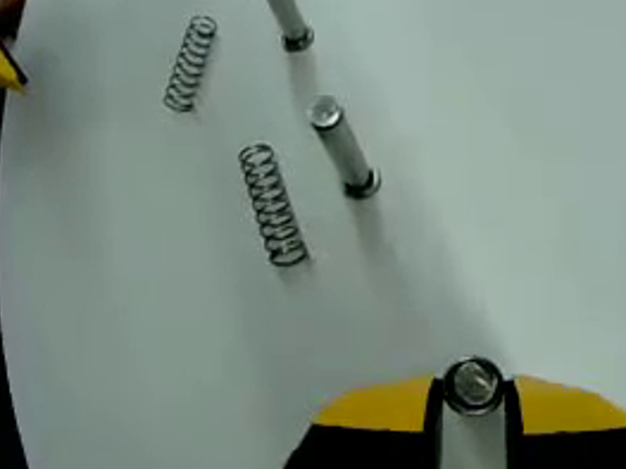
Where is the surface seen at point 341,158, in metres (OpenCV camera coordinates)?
(0.010, -0.027, 0.175)

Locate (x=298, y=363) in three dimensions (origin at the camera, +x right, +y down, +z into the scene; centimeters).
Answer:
(-0.8, 5.0, 19.5)

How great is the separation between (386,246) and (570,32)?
134mm

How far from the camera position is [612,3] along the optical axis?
19.6 cm

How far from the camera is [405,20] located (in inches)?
8.91

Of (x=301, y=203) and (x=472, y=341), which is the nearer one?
(x=472, y=341)

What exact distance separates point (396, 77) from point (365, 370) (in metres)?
0.128

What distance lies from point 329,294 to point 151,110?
0.456ft

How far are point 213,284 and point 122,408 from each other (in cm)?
7.6

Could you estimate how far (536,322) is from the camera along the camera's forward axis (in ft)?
0.563

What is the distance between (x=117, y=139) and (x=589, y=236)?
0.770 feet

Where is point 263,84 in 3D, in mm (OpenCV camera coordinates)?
(-27, -71, 238)

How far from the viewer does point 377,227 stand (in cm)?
20.1

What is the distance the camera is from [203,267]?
0.219 metres

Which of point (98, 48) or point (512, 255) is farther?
point (98, 48)

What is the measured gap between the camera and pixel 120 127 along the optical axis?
259mm

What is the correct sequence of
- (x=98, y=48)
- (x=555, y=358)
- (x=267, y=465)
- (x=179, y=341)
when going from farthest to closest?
(x=98, y=48) > (x=179, y=341) > (x=267, y=465) > (x=555, y=358)

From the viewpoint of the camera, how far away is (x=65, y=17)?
31.2cm

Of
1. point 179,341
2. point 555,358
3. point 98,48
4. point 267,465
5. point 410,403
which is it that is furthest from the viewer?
point 98,48

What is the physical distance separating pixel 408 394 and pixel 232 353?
119 millimetres

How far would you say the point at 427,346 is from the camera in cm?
18.2

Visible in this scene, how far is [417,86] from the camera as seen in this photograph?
8.41 inches

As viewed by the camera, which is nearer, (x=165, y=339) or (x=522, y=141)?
(x=522, y=141)
